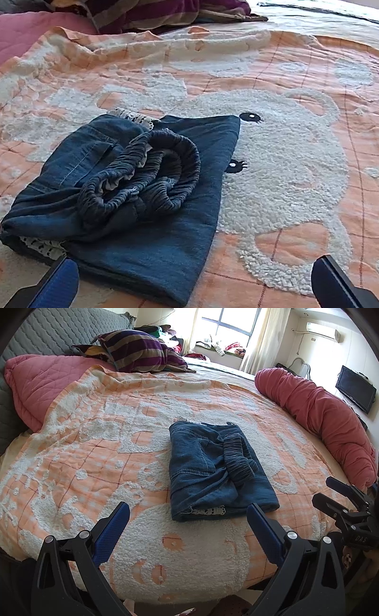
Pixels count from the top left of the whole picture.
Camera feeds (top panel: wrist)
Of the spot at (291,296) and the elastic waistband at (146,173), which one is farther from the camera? the elastic waistband at (146,173)
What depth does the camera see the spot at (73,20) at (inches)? 28.1 inches
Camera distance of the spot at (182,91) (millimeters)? 491 millimeters
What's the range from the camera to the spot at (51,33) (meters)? 0.624 meters
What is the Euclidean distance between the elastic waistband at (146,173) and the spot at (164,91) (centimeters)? 28.0 centimeters
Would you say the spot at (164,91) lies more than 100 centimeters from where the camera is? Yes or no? no
